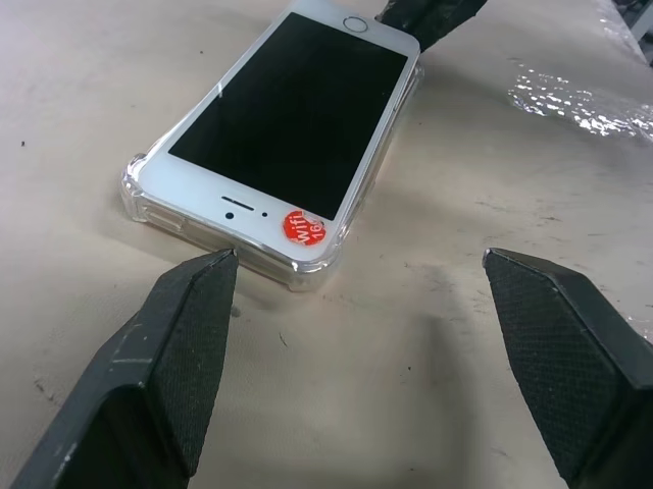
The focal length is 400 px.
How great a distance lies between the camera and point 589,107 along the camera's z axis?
0.185m

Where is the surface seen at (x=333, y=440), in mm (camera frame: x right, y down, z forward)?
(1, 44, 90)

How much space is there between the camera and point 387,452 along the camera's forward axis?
90 mm

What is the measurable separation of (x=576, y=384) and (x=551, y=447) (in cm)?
1.5

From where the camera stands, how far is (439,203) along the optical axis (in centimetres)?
13.7

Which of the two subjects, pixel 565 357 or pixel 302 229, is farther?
pixel 302 229

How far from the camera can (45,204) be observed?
0.109m

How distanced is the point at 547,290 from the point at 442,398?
0.041 metres

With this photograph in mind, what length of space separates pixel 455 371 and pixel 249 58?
0.120 meters

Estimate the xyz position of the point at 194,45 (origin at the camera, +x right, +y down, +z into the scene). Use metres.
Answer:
(-0.052, -0.080, 0.157)

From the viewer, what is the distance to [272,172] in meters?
0.116

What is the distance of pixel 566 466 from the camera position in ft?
0.221

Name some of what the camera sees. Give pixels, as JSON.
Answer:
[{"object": "clear case", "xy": [307, 273]}, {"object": "phone", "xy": [291, 116]}]

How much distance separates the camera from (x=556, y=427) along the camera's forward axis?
0.071 metres

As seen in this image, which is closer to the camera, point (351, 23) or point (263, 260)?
point (263, 260)

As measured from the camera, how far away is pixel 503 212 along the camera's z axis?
0.139 metres

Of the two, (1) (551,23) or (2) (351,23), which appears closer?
(2) (351,23)
